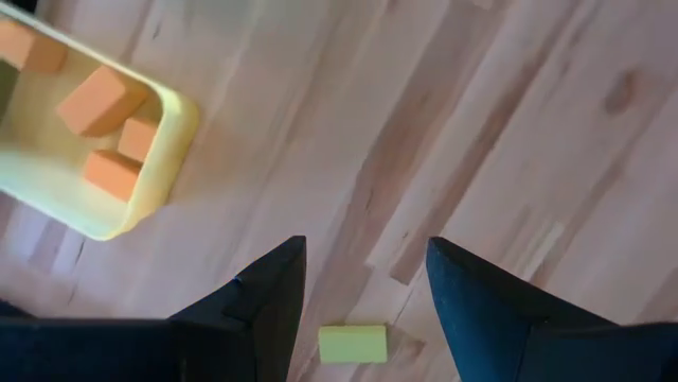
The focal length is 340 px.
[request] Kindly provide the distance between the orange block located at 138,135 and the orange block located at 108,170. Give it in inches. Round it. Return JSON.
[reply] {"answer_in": 2}
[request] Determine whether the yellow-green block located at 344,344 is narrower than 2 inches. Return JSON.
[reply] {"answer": true}
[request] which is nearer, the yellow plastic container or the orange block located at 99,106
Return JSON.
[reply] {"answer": "orange block"}
